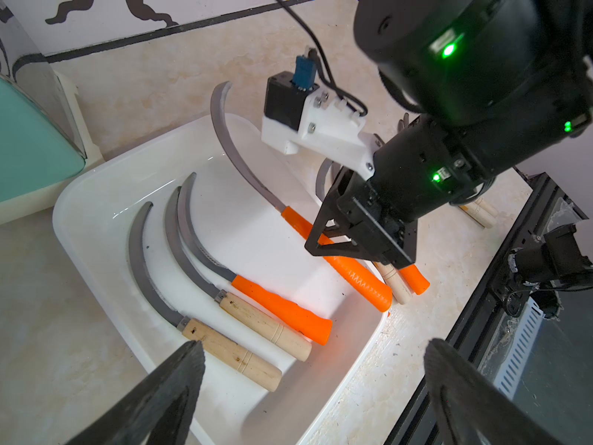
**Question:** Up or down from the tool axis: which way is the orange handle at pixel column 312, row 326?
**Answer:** In gripper coordinates, the vertical direction toward the orange handle at pixel column 312, row 326 is down.

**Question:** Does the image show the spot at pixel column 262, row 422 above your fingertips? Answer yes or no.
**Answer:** No.

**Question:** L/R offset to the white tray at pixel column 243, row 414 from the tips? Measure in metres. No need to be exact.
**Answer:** About 0.08 m to the left, I think.

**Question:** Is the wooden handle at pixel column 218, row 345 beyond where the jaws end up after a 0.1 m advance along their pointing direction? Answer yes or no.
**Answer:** Yes.

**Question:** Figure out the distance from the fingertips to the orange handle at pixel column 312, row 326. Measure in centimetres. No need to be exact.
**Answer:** I estimate 25 cm.

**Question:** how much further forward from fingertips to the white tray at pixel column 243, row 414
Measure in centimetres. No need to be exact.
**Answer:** I'd say 10 cm.

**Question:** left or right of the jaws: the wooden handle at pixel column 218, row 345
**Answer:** I'm going with left.

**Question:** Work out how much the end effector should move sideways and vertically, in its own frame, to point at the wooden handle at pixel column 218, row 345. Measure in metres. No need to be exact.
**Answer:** Go 0.11 m to the left and 0.17 m down.

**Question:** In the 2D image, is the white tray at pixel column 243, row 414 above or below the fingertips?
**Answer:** In the 2D image, the white tray at pixel column 243, row 414 is below the fingertips.

